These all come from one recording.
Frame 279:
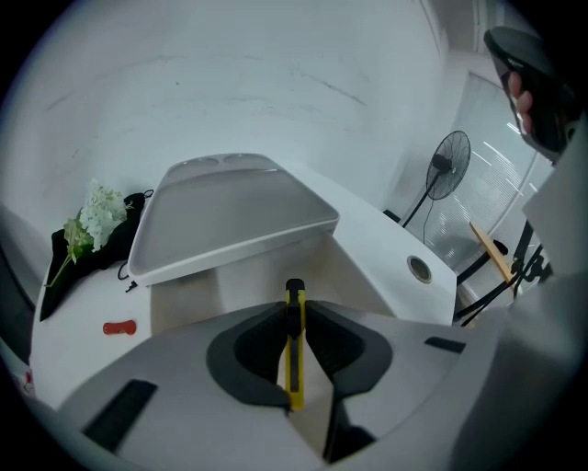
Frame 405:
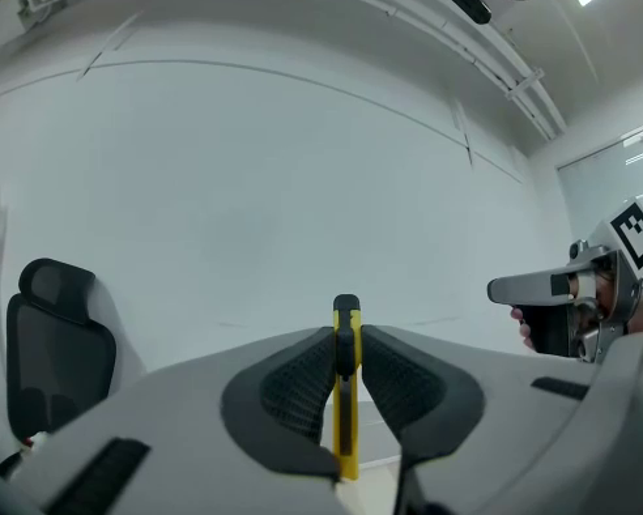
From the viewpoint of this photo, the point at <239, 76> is 0.651 metres away.
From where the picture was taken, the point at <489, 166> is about 1.057 metres away.
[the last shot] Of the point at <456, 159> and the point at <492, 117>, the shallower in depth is the point at <456, 159>.
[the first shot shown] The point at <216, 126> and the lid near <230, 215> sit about 0.309 metres from each other.
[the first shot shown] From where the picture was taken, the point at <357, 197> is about 0.390 metres away.
